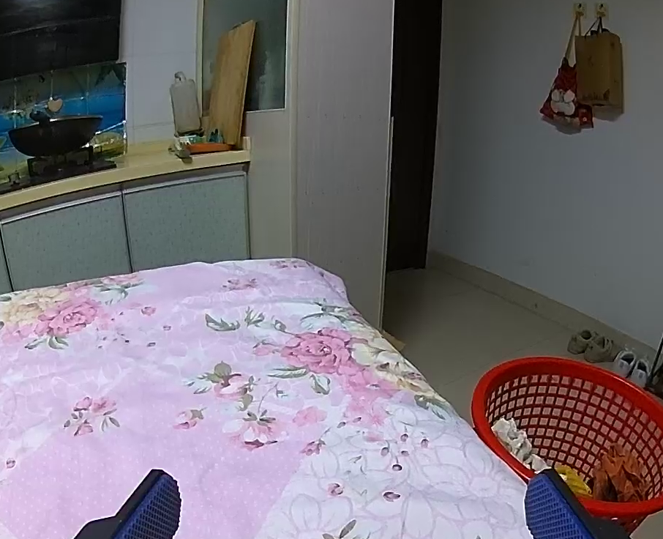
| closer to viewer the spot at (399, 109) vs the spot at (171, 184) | the spot at (171, 184) |
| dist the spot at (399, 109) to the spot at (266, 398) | 2.3 metres |
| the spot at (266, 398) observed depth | 0.3 metres |
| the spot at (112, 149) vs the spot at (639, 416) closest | the spot at (639, 416) |
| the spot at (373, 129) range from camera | 1.2 metres |
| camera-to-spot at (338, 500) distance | 0.2 metres |
